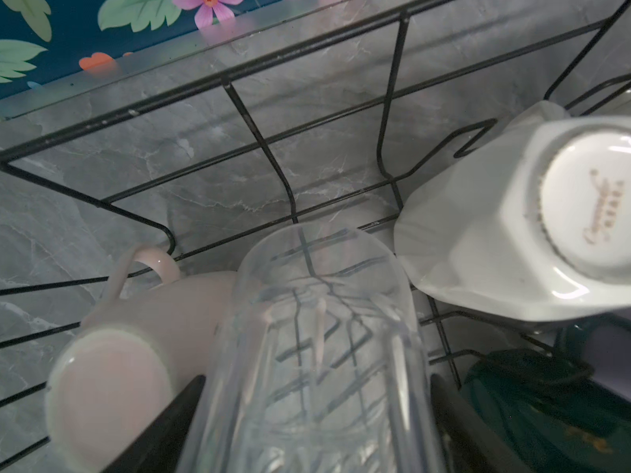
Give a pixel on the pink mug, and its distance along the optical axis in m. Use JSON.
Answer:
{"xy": [120, 369], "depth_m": 0.094}

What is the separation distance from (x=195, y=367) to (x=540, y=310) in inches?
5.21

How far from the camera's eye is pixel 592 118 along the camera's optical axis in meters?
0.077

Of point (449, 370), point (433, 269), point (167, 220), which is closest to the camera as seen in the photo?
point (433, 269)

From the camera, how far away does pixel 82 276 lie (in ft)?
0.770

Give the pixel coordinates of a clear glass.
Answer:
(317,347)

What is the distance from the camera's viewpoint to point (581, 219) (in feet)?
0.245

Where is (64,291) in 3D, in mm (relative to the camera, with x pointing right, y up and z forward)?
(-218, -45, 235)

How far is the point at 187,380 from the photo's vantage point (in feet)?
0.342

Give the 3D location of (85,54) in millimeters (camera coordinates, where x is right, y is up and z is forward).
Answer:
(-214, 159, 253)

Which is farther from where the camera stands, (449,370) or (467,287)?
(449,370)

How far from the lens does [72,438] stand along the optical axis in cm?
9.3

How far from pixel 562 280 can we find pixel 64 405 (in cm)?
16.7

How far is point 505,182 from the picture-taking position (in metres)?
0.079

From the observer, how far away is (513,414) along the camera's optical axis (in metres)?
0.134

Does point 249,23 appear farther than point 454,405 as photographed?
Yes

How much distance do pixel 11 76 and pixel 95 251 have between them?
178 millimetres

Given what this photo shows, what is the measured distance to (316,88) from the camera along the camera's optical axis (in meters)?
0.233

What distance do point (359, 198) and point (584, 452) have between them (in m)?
0.177
